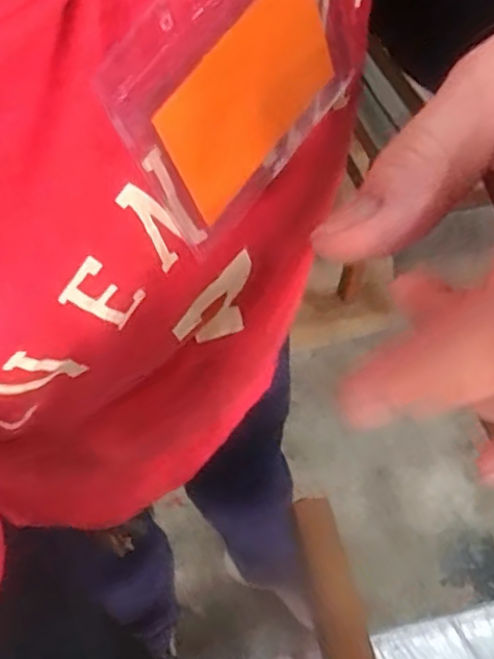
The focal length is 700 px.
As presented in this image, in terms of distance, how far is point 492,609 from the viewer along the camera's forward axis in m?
0.628

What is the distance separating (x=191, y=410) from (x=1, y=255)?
0.833ft

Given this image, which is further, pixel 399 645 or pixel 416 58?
pixel 399 645

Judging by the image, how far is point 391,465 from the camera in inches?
57.09

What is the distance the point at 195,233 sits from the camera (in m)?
0.242

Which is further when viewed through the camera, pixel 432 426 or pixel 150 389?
pixel 432 426

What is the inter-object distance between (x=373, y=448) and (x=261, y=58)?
131.2 cm

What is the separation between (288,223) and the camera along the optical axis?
28.7 centimetres

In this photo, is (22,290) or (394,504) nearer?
(22,290)

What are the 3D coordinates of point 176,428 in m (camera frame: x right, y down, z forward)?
(-0.045, 0.062, 0.445)

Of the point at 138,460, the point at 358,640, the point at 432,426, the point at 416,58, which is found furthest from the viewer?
the point at 432,426

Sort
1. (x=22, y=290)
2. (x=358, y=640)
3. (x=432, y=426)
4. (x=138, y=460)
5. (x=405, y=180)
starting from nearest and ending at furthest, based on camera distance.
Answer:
(x=405, y=180)
(x=22, y=290)
(x=138, y=460)
(x=358, y=640)
(x=432, y=426)

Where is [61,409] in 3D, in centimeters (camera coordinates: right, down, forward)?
(-7.3, 3.1, 27.5)

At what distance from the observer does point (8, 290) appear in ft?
0.627

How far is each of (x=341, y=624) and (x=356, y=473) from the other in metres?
0.898

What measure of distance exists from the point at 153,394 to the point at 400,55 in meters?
0.204

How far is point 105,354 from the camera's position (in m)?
0.250

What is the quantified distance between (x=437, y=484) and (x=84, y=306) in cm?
131.0

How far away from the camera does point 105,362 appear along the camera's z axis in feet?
0.845

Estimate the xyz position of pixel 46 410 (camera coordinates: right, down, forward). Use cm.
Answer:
(-7.6, 3.1, 26.5)

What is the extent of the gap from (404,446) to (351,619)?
0.905 meters

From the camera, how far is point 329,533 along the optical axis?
615 mm

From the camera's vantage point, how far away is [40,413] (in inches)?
10.38
